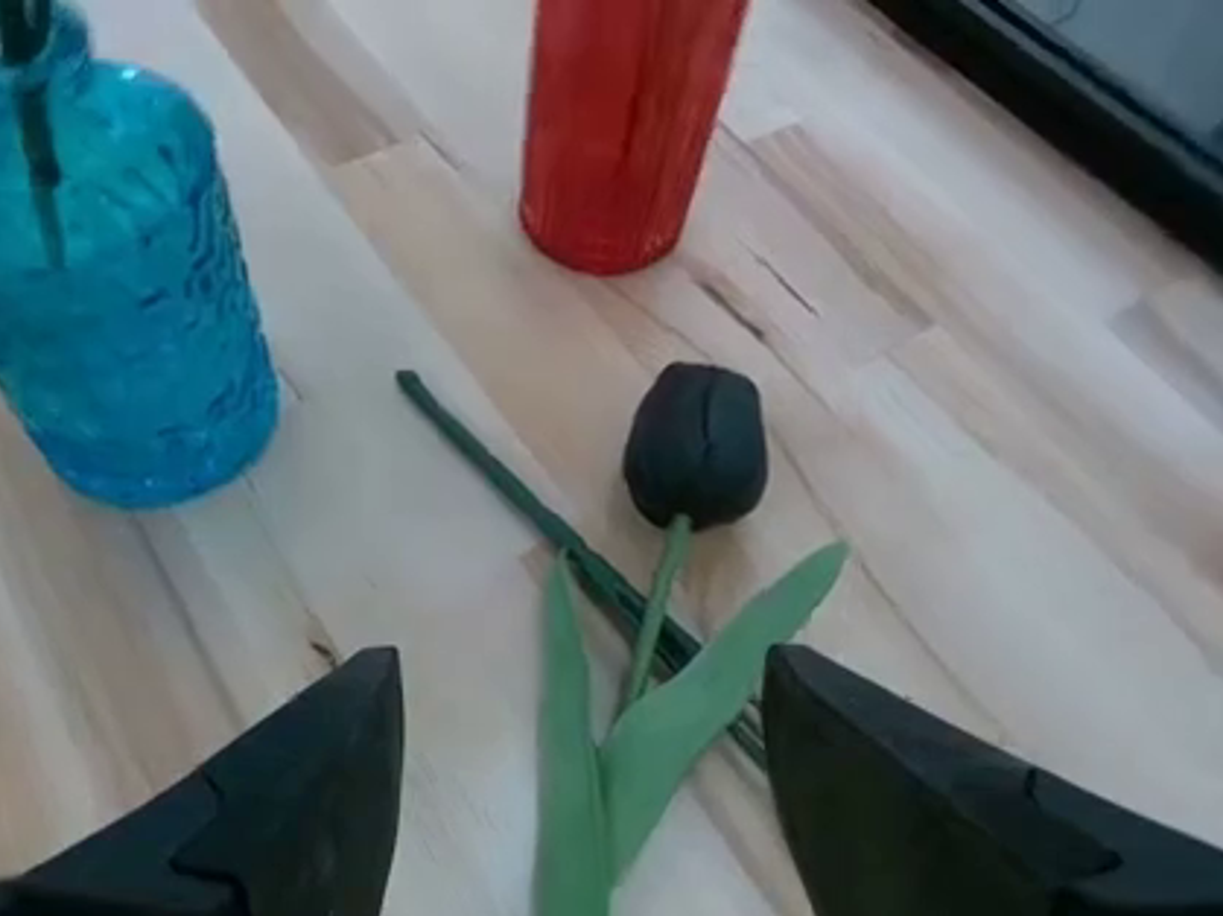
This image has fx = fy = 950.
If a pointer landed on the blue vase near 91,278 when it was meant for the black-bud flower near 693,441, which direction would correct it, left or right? Right
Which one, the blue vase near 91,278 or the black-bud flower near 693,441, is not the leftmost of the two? The black-bud flower
